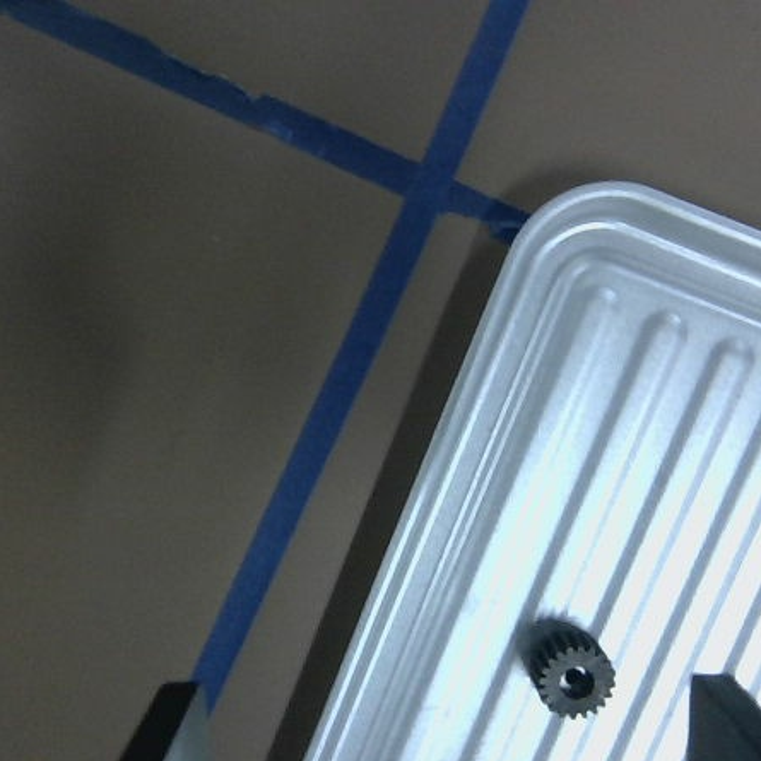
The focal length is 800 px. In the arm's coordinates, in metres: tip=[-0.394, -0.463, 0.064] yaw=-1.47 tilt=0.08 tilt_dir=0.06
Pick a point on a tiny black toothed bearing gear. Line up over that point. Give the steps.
Tiny black toothed bearing gear: at (572, 667)
Going straight down, the gripper lands at: (425, 607)
Error right in the image ≈ 0.039 m
Error up in the image ≈ -0.014 m
Image right, in the arm's axes = (cos(yaw), sin(yaw)) = (cos(-1.47), sin(-1.47)) = (0.101, -0.995)
Image up, in the arm's axes = (-sin(yaw), cos(yaw)) = (0.995, 0.101)
Move = error right · image right + error up · image up = 0.039 · (0.101, -0.995) + (-0.014) · (0.995, 0.101) = (-0.010, -0.040) m
Goal = tip + move = (-0.394, -0.463) + (-0.010, -0.040) = (-0.404, -0.503) m
Distance to move = √((-0.010)² + (-0.040)²) = 0.041 m
Already lined up (within 0.02 m)? 0.041 ≥ 0.02, so no
